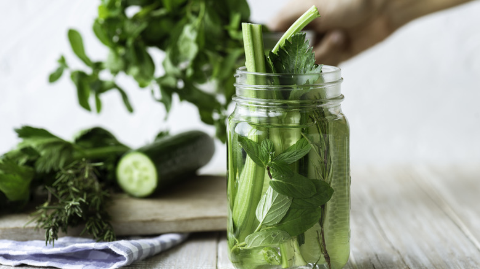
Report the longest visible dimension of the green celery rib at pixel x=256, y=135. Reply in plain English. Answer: It measures roughly 14.2 centimetres.
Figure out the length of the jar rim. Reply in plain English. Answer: Probably 7.0 centimetres.
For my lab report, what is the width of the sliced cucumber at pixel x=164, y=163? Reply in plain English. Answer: I'd say 4.1 centimetres.
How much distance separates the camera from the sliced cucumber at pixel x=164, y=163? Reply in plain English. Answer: I'd say 67.0 centimetres.
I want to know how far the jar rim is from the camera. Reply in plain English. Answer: Roughly 48.7 centimetres from the viewpoint.
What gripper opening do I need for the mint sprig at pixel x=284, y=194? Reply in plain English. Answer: Something like 5.6 centimetres.
